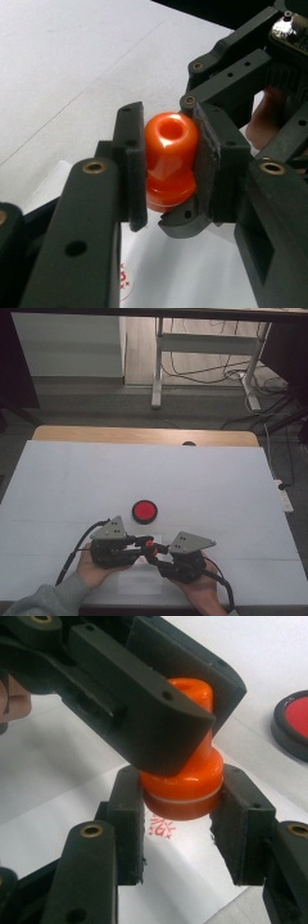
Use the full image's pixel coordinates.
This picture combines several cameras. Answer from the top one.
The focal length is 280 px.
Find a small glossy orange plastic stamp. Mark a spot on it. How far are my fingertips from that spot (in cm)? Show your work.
Where the fingertips would meet: pixel (161, 142), depth ≈ 10.8 cm
Small glossy orange plastic stamp: pixel (170, 159), depth ≈ 9.6 cm
Forward = object depth - fingertip depth = 9.6 - 10.8 = -1.2 cm
Right of the fingertips ≈ 0.3 cm
Down from the fingertips ≈ 0.7 cm
Distance = √(forward² + right² + down²) = √((-1.2)² + 0.3² + 0.7²) = 1.4 cm
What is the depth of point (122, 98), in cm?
25.2
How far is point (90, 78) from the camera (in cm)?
26.2
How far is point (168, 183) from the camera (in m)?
0.10
